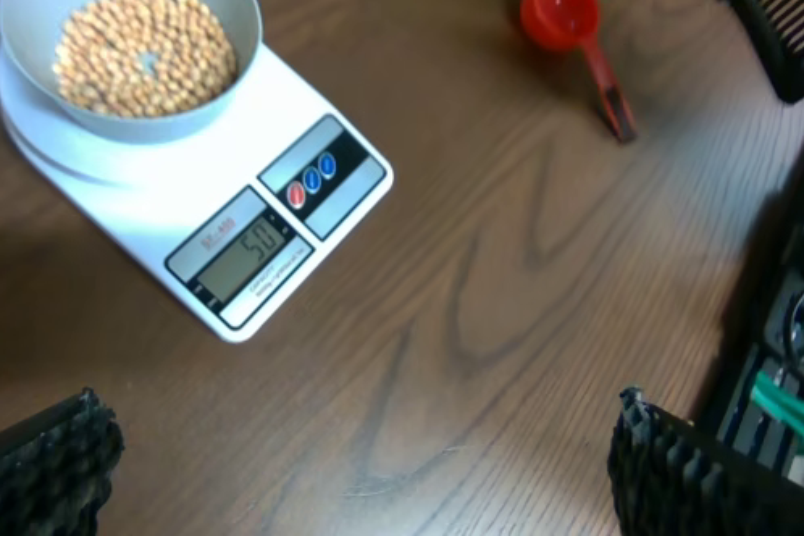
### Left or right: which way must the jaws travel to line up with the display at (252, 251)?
Left.

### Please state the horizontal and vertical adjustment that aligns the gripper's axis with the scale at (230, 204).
80mm left, 38mm down.

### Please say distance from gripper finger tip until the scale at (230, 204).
227mm.

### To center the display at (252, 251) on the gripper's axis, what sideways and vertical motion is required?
66mm left, 61mm down.

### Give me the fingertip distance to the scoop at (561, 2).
440mm.

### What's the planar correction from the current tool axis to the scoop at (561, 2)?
158mm right, 64mm up.

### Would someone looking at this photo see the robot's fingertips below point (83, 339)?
Yes.

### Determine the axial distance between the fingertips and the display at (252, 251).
196mm.

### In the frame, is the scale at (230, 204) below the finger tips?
No.

